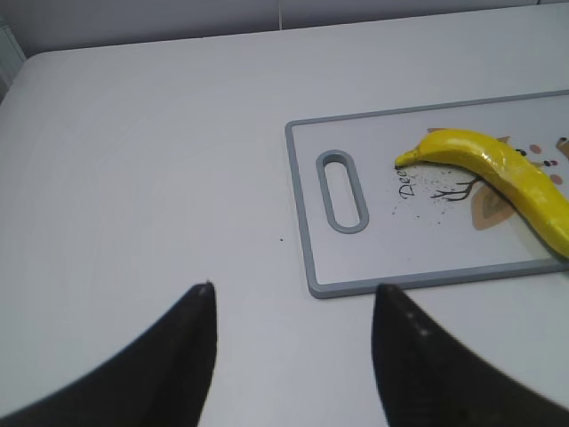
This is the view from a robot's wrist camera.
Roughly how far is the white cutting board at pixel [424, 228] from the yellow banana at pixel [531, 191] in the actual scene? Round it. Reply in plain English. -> roughly 10cm
